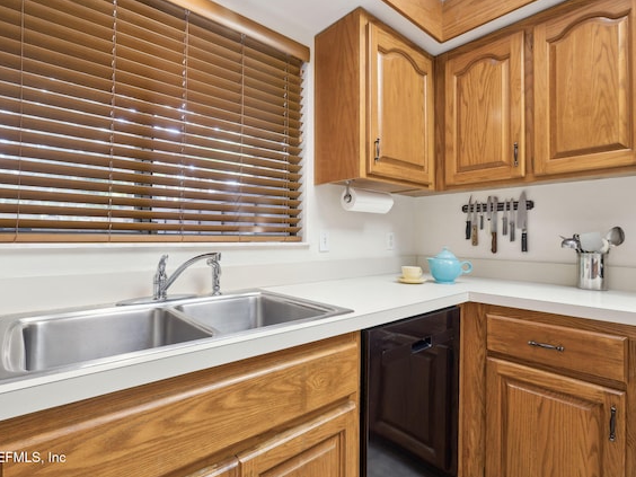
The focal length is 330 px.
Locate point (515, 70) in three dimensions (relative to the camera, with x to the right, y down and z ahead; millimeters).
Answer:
(925, -788, 1617)

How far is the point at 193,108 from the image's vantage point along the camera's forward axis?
1.32 metres

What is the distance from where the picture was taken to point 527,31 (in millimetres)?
1596

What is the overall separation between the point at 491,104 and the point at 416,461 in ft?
5.32

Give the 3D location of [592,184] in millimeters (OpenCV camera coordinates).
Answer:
(1310, -259, 1667)

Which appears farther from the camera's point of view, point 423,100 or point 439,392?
point 423,100

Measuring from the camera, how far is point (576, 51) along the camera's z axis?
146cm

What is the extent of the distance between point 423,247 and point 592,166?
3.32 feet

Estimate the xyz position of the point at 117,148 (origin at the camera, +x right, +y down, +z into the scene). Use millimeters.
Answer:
(-698, -314, 1133)

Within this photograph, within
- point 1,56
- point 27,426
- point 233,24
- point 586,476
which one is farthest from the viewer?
point 233,24

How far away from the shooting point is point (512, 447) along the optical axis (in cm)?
131

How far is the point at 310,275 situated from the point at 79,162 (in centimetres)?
106

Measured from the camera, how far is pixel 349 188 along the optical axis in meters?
1.71

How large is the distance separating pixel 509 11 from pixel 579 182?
2.84ft

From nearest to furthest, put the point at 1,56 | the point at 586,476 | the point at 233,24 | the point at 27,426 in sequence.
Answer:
the point at 27,426, the point at 1,56, the point at 586,476, the point at 233,24

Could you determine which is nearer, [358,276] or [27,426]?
[27,426]

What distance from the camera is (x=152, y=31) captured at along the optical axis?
1224 millimetres

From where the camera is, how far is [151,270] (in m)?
1.20

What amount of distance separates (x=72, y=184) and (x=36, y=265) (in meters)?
0.27

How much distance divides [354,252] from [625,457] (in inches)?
49.9

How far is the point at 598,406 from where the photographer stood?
115cm

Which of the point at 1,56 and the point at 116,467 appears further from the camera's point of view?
the point at 1,56

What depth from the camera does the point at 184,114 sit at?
51.0 inches
